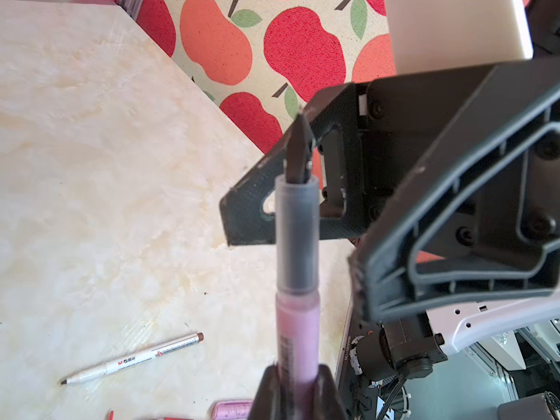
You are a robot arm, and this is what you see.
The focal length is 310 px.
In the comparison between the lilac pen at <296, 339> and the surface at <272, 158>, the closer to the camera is the lilac pen at <296, 339>.
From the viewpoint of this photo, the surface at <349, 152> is 132 mm away.
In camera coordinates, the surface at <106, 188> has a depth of 397 mm.
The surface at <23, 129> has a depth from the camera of 374 mm.
